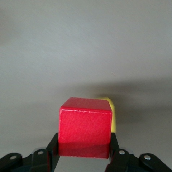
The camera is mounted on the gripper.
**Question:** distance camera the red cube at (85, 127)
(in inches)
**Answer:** Approximately 5.3 in

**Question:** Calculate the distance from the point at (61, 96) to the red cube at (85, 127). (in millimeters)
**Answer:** Approximately 148 mm

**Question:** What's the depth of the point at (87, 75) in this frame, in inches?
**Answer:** Approximately 10.4 in

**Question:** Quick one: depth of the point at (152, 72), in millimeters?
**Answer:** Approximately 258 mm

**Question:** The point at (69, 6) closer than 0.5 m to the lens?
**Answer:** Yep

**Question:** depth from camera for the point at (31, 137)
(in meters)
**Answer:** Approximately 0.291 m

